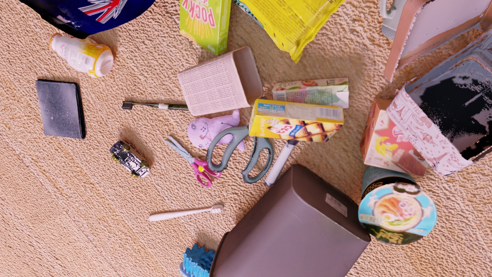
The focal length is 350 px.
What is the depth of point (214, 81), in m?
0.55
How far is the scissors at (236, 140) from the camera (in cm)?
63.2
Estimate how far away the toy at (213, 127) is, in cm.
65.5
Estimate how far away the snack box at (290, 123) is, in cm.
57.7
